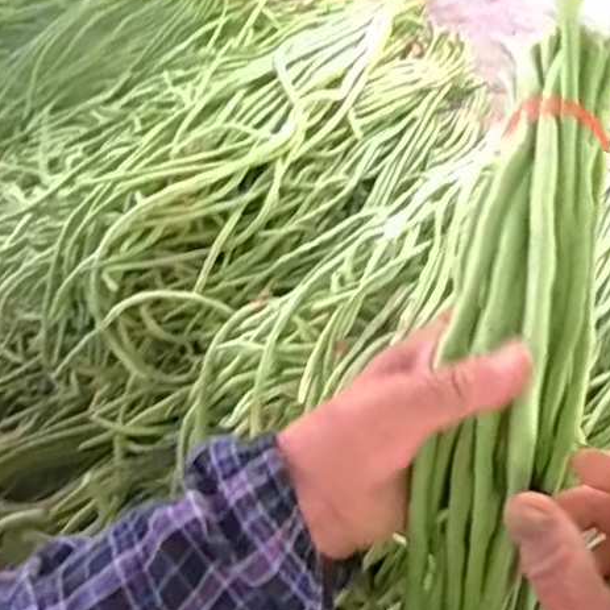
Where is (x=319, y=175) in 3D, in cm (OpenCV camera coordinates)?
(1.8, -13.4, 80.3)

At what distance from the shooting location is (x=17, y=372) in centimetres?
89.3

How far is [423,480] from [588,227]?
12.1cm

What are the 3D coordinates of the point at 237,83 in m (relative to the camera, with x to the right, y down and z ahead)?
(-0.067, -0.233, 0.824)

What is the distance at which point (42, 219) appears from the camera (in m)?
0.840

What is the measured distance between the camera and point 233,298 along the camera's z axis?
0.736m

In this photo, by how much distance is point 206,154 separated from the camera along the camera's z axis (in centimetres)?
76.7

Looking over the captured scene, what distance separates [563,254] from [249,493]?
0.494 feet

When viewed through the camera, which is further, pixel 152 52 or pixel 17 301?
pixel 152 52

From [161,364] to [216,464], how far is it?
47.9 cm

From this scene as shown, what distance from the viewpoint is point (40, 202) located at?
0.829 m

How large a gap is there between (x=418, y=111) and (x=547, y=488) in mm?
672

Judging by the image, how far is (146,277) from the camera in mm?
770

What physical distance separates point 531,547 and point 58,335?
647mm

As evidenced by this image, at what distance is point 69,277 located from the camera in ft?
2.525

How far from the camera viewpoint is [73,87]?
1072 mm

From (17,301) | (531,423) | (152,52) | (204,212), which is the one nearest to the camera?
(531,423)

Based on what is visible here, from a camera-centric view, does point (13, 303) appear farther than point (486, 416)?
Yes

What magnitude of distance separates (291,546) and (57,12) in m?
1.030

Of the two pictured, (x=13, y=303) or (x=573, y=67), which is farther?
(x=13, y=303)

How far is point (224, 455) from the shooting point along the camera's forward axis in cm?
30.6

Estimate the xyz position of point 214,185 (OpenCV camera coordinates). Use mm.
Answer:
(-85, -116, 759)

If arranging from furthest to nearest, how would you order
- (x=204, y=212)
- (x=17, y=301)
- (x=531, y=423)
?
(x=17, y=301) > (x=204, y=212) > (x=531, y=423)
